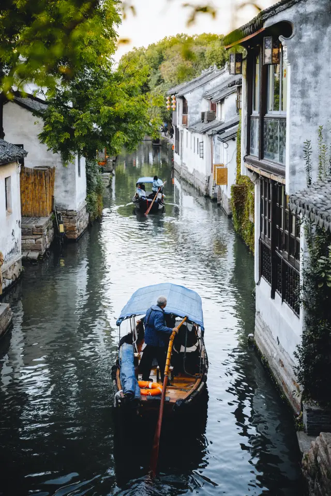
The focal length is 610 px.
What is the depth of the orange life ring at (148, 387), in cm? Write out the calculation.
Edges: (138, 386), (162, 387)
Actual size ≈ 39.2 cm
Size in the image = √((162 − 138)² + (387 − 386)²) = 24 px
Depth = focal length × actual size ÷ size in the image = 610 × 39.2 ÷ 24 = 996.3 cm
